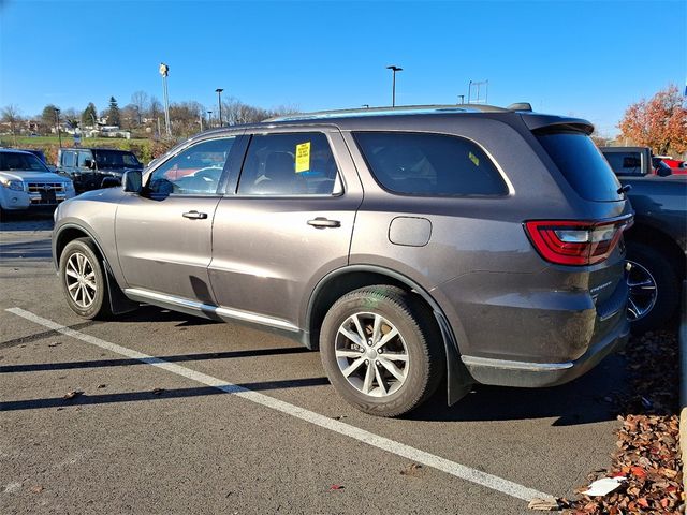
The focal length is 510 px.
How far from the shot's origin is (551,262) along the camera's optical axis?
264 centimetres

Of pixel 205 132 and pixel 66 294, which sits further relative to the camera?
pixel 66 294

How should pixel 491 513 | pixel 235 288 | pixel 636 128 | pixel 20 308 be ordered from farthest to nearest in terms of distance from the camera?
pixel 636 128 > pixel 20 308 > pixel 235 288 > pixel 491 513

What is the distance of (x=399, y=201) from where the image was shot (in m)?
3.06

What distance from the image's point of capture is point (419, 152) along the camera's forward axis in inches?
123

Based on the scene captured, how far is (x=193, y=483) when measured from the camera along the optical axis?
2.58 meters

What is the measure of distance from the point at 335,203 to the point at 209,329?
222cm

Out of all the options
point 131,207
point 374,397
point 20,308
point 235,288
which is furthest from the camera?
point 20,308

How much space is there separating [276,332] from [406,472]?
4.74 feet

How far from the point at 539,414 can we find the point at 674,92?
4394 centimetres

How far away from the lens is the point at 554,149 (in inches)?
114

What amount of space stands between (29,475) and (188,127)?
182 ft

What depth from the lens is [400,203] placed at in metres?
3.05

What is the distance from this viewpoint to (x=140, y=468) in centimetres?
270

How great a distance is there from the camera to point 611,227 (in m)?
2.83

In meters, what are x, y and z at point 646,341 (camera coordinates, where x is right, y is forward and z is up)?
(2.77, 4.63, -0.77)

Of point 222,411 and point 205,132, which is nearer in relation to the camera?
point 222,411

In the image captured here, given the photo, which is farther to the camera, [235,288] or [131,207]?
[131,207]

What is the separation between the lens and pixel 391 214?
9.97ft

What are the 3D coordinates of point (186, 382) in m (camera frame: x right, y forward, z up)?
(-1.16, 3.74, -0.92)

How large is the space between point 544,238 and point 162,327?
12.1 ft

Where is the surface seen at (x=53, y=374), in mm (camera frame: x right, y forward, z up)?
(-2213, 3859, -896)

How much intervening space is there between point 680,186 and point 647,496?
316 cm
